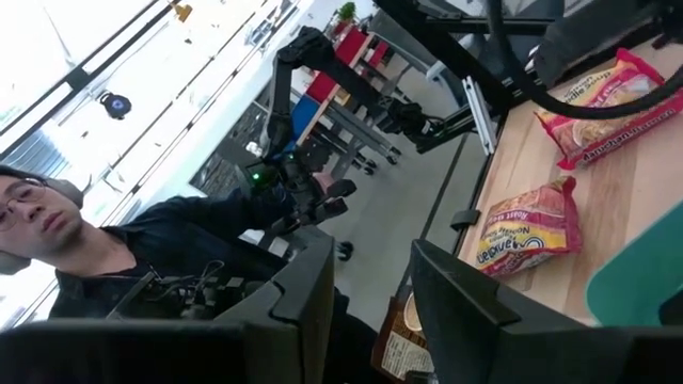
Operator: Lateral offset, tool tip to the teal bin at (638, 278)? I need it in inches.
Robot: Roughly 9.0 inches right for the teal bin at (638, 278).
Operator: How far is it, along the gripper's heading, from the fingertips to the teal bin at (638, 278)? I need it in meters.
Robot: I'd say 0.138 meters.
